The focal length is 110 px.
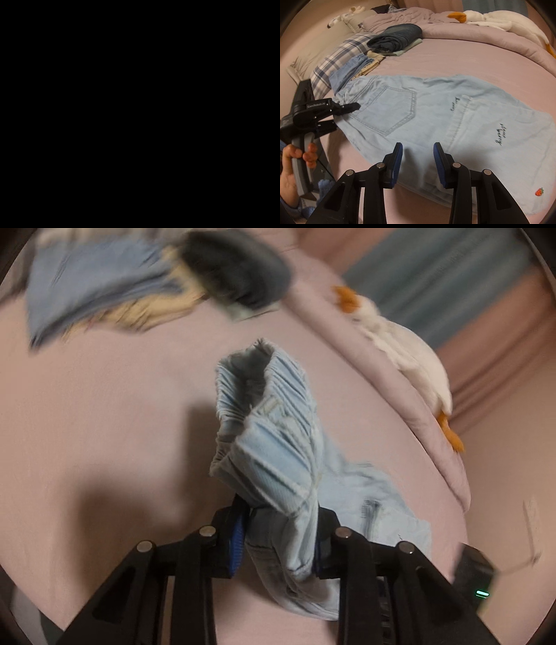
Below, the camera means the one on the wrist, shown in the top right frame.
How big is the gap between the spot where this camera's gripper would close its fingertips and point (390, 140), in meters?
0.047

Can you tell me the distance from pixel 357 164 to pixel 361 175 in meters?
0.100

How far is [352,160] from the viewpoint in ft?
0.496

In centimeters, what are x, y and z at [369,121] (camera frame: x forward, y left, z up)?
(18.0, 8.8, -0.6)

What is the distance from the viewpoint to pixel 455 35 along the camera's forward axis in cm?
34.4

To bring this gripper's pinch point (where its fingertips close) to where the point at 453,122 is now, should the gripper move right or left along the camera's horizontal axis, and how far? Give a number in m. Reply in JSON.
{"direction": "right", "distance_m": 0.050}

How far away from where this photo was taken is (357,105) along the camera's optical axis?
20.1 centimetres

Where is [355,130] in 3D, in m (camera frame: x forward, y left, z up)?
(0.170, 0.113, -0.021)

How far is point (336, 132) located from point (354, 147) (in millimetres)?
106

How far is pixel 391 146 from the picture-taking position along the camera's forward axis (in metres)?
0.147

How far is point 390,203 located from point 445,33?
58.7 cm

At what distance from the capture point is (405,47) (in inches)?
14.74

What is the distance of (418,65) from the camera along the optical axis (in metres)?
0.277

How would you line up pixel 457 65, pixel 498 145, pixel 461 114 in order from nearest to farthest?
pixel 498 145, pixel 461 114, pixel 457 65

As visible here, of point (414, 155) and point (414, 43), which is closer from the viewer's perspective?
point (414, 155)

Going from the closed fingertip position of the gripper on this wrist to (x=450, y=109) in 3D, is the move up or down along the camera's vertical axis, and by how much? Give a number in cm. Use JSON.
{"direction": "up", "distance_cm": 5.1}

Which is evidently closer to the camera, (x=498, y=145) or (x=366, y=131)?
(x=498, y=145)

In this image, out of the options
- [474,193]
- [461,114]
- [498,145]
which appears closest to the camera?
[474,193]

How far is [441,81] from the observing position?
0.613 feet

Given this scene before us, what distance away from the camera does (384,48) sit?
0.357m

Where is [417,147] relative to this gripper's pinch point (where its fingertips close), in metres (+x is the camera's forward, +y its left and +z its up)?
(0.009, 0.001, -0.002)

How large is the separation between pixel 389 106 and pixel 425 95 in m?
0.067

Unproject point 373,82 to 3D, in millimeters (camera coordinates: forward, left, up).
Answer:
(221, 101, 83)

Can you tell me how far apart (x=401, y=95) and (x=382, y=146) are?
0.099 metres

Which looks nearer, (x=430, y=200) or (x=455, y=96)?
(x=430, y=200)

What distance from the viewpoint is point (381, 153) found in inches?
5.60

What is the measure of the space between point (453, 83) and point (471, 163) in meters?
0.138
